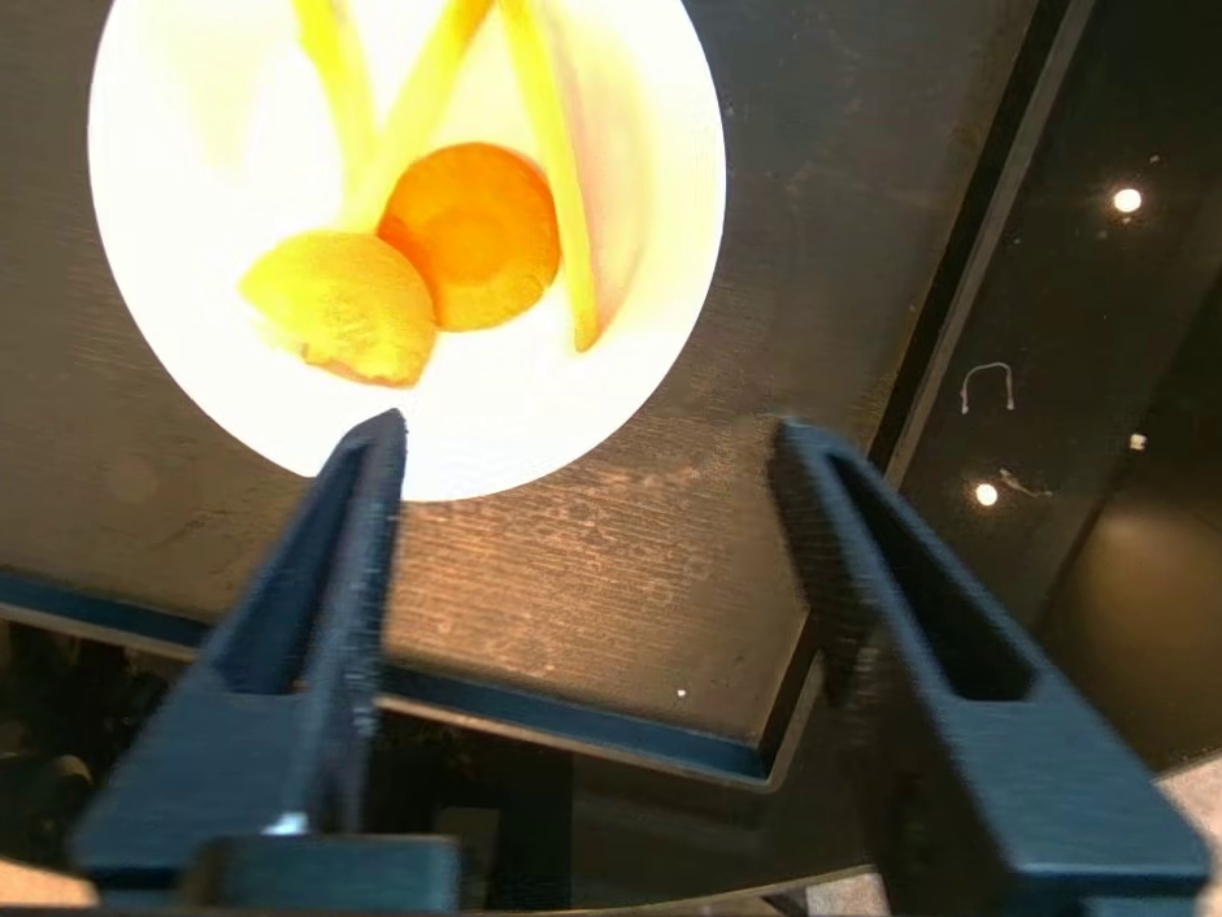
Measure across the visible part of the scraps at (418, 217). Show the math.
Real size ≈ 7.0 cm
Edges: (418, 59), (418, 378)
Apparent size = 378 - 59 = 319 px
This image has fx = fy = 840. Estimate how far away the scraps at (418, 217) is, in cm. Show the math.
Depth = focal length * real size / apparent size = 840 * 7.0 / 319 = 18.4 cm
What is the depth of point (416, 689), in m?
0.250
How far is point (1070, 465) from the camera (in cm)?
21.4
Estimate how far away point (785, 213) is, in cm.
19.7
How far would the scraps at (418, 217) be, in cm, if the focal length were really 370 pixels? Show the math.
Depth = focal length * real size / apparent size = 370 * 7.0 / 319 = 8.1 cm
